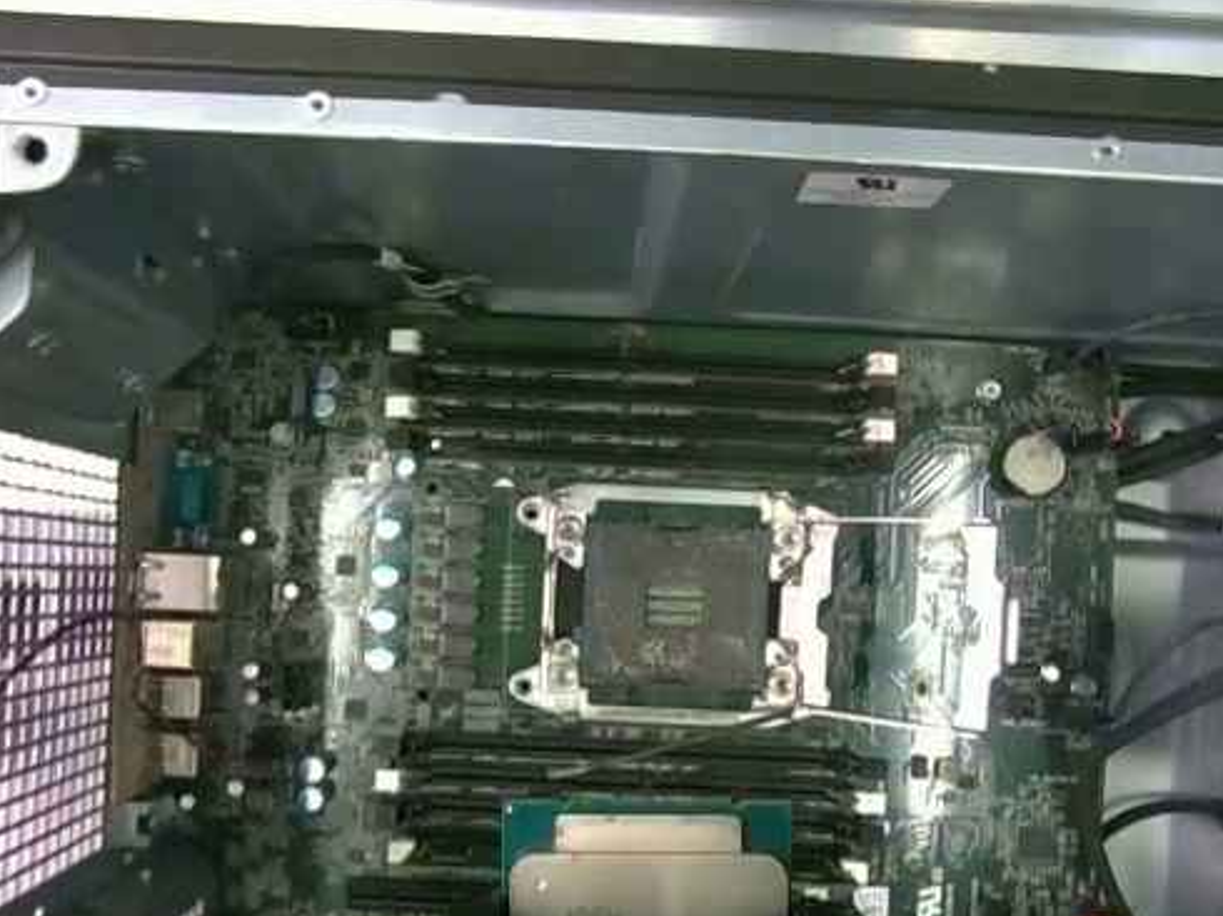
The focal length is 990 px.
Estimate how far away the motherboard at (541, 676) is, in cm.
31.4
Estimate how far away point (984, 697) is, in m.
0.271
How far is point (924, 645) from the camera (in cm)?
32.1
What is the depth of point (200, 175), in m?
0.205
